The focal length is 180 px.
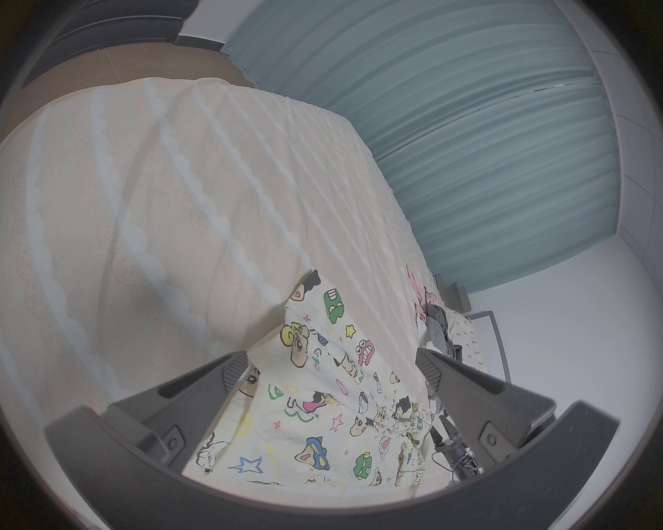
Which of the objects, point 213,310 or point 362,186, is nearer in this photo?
point 213,310

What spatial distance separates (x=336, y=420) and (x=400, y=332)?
0.323 m

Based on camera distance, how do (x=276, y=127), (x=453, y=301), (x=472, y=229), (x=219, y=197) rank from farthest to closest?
1. (x=453, y=301)
2. (x=472, y=229)
3. (x=276, y=127)
4. (x=219, y=197)

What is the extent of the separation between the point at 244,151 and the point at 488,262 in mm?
2061

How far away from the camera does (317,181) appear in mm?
341

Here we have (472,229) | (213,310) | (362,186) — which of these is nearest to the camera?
(213,310)

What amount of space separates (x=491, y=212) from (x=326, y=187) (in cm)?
155.6

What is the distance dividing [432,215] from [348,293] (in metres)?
1.388

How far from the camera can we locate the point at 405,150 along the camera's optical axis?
1.079 m

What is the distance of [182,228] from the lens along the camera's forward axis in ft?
0.418

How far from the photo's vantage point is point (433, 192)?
3.965 ft

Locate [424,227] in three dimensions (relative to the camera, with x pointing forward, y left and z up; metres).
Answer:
(1.423, -0.813, 0.323)

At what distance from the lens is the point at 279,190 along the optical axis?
245mm

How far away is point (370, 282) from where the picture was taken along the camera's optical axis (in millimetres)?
380

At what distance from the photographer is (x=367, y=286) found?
36.3cm

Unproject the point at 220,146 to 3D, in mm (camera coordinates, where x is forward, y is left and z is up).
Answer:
(179, 139, 151)

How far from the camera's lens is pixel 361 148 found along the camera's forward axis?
795 millimetres

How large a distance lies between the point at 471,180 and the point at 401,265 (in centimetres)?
110.2

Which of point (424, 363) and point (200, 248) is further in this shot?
point (200, 248)

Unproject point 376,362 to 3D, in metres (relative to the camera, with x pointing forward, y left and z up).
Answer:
(0.291, -0.082, -0.173)

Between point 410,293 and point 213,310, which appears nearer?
point 213,310

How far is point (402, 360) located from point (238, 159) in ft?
1.697

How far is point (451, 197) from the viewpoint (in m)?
1.182
